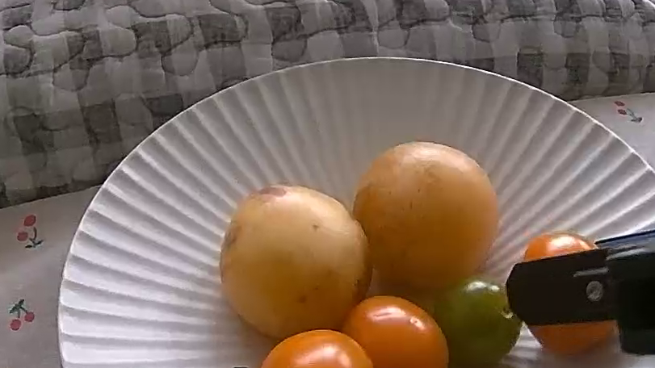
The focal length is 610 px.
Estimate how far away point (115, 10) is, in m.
0.251
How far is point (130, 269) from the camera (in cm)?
19.1
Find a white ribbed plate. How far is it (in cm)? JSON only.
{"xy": [148, 326], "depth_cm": 18.1}
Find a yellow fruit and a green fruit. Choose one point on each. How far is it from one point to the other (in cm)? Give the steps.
Yellow fruit: pixel (296, 257), depth ≈ 17.9 cm
Green fruit: pixel (476, 319), depth ≈ 17.9 cm
Difference in the image plane ≈ 5.8 cm
Depth difference = 17.9 − 17.9 = 0.0 cm
Total distance = √(difference in the image plane² + depth difference²) = √(5.8² + 0.0²) = 5.8 cm
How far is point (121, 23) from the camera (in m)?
0.247
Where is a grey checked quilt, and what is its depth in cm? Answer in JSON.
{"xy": [0, 85], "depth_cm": 23.2}
